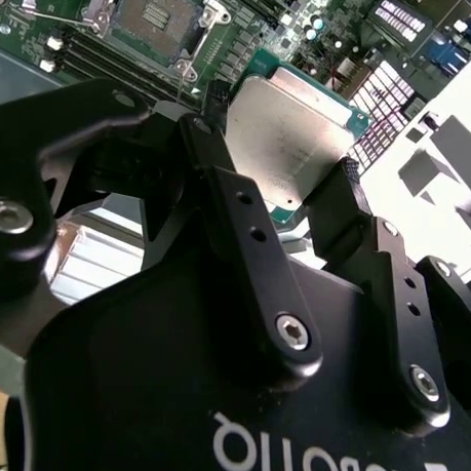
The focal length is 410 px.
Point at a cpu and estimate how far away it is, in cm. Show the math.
Position in the image: (285, 136)
Edges: (230, 102), (329, 170)
Apparent size = sqrt((329 - 230)^2 + (170 - 102)^2) = 120 px
Real size: about 4.5 cm
Distance from the camera = focal length * real size / apparent size = 410 * 4.5 / 120 = 15.4 cm
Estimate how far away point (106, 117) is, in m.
0.096
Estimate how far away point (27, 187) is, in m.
0.070
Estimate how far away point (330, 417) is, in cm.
7.0
